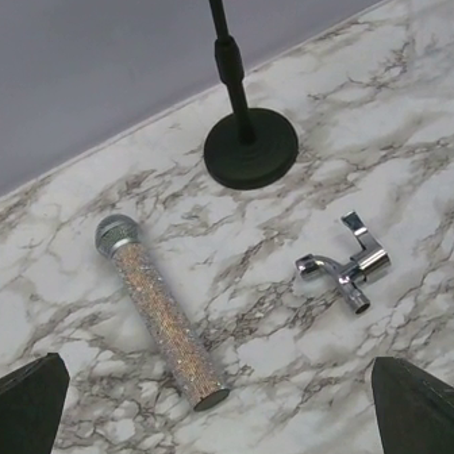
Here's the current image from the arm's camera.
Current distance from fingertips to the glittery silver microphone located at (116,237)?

43.0 cm

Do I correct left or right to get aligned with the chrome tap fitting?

right

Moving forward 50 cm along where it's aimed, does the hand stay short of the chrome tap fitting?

no

